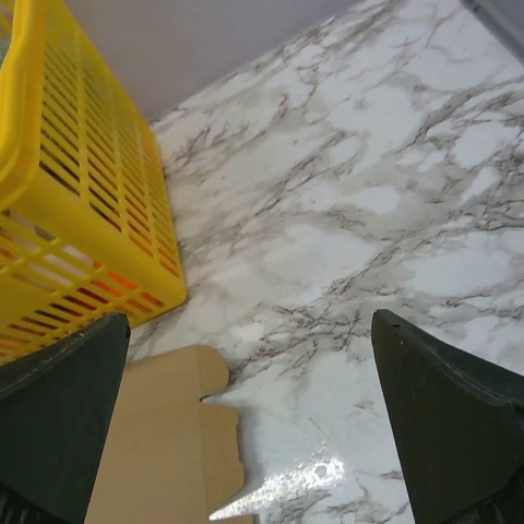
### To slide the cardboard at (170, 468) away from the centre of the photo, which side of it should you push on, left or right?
right

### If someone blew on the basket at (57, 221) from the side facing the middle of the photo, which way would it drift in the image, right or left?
left

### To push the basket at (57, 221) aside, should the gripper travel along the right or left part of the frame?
left

